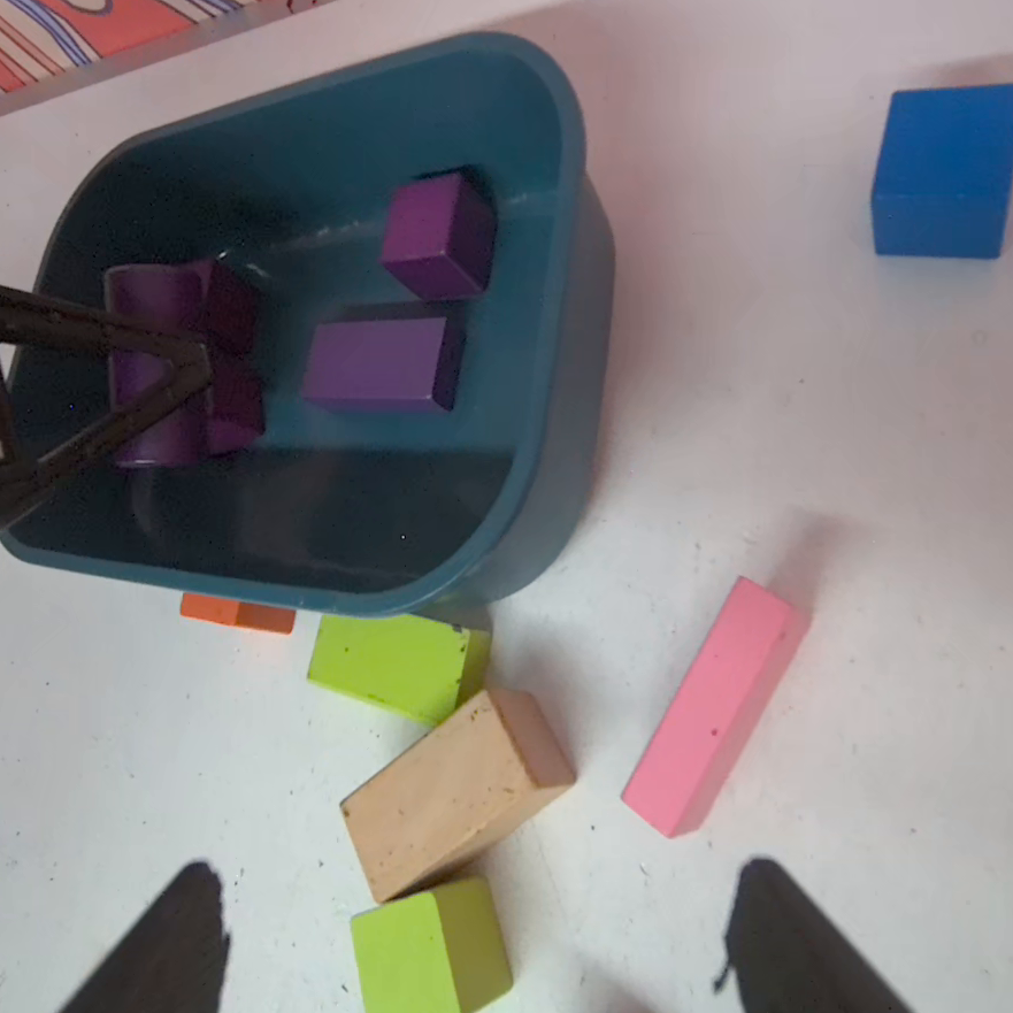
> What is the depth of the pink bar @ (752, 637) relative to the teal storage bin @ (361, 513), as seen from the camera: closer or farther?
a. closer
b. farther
a
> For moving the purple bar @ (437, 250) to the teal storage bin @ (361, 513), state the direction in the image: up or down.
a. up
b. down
b
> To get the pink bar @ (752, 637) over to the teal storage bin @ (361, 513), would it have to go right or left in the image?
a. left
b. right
a
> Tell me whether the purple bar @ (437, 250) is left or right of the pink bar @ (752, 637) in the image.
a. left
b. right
a
